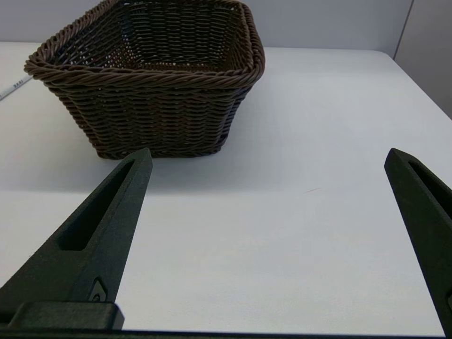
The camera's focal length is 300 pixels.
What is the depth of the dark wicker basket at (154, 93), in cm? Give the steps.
Real span ≈ 17.6 cm
Edge pixels: (37, 79), (257, 79)
Apparent span = 257 − 37 = 220 px
Distance = focal length × real span ÷ apparent span = 300 × 17.6 ÷ 220 = 24.0 cm
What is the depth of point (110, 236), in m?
0.088
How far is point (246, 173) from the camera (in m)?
0.315
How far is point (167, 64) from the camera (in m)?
0.492
